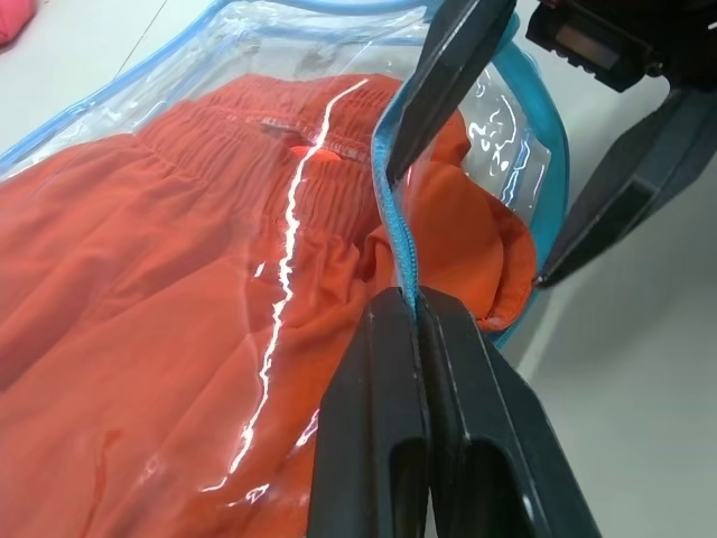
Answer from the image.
(1) how far away is the spot at (x=575, y=34) from the camera in this shot
Solution: Along the camera's viewing axis, the spot at (x=575, y=34) is 12.5 cm out.
(2) how far away is the spot at (x=655, y=334) from the camera in this shot
Solution: Along the camera's viewing axis, the spot at (x=655, y=334) is 15.3 cm out.
(3) how far away is the spot at (x=382, y=341) from the camera in this shot
Solution: Along the camera's viewing axis, the spot at (x=382, y=341) is 6.9 cm out.
(4) how far away is the spot at (x=178, y=367) from the camera in this shot
Solution: Along the camera's viewing axis, the spot at (x=178, y=367) is 12.6 cm out.
(5) how far away is the spot at (x=221, y=94) from the camera in this shot
Solution: Along the camera's viewing axis, the spot at (x=221, y=94) is 19.8 cm out.
(6) how far away is the spot at (x=548, y=277) from the camera in this shot
Solution: Along the camera's viewing axis, the spot at (x=548, y=277) is 11.3 cm out.
(7) Depth estimate for the spot at (x=96, y=361), please.
Solution: The distance from the camera to the spot at (x=96, y=361) comes out to 13.6 cm.
